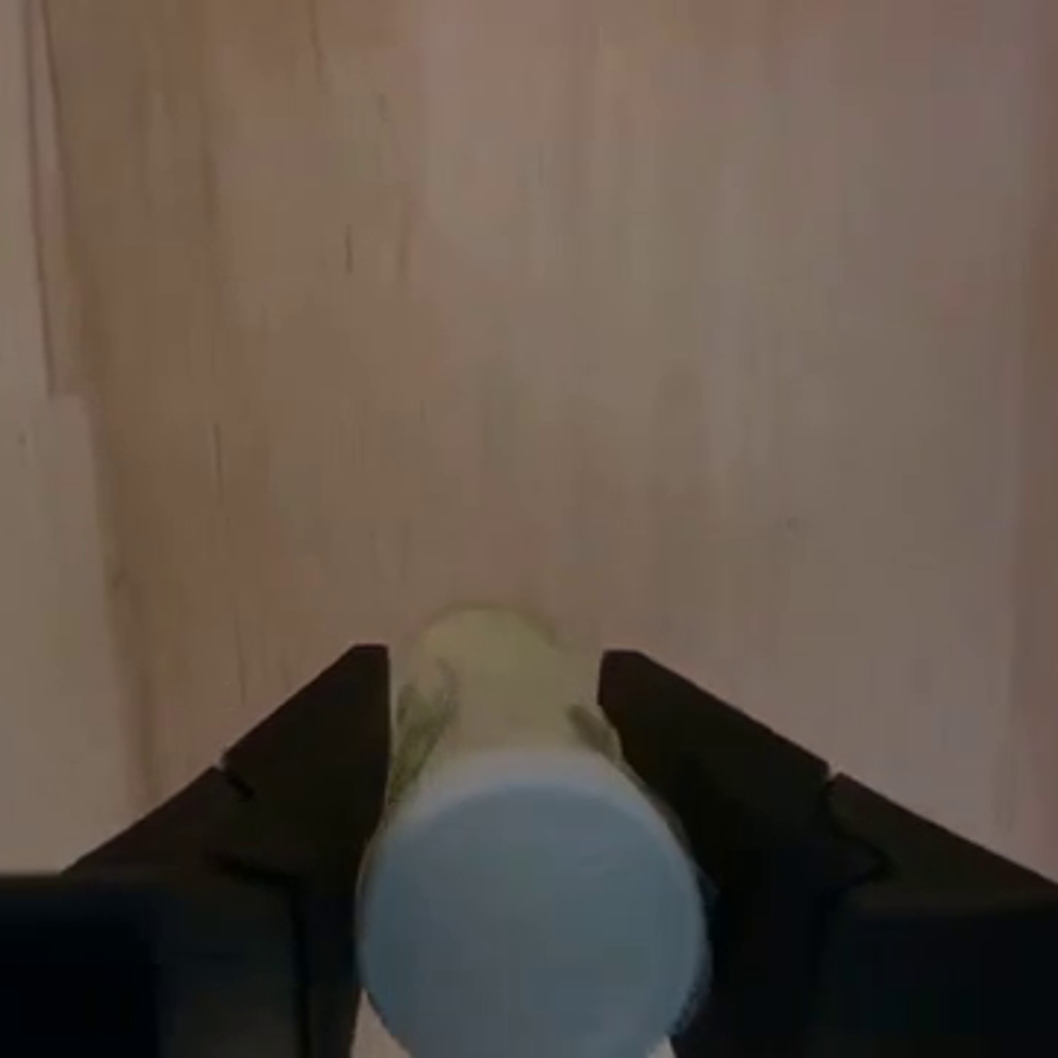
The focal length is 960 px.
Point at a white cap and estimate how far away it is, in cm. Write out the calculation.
Position in the image: (536, 924)
Edge pixels: (360, 903), (700, 903)
Span in pixels = 700 - 360 = 340 px
Physical span ≈ 2.6 cm
Distance from the camera = focal length × physical span / span in pixels = 960 × 2.6 / 340 = 7.3 cm
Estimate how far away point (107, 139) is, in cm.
11.9
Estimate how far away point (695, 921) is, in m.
0.071
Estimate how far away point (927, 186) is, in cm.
12.5
